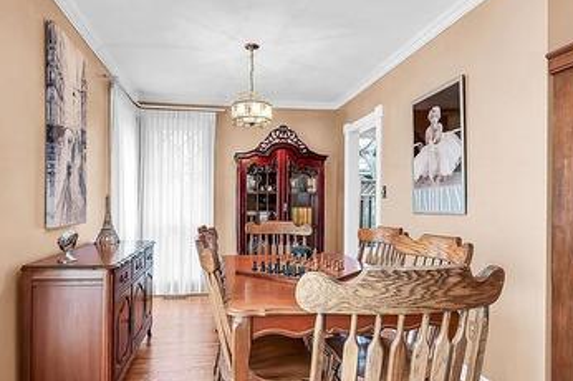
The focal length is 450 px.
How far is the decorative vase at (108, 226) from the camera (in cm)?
334.2
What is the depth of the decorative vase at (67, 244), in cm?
246.3
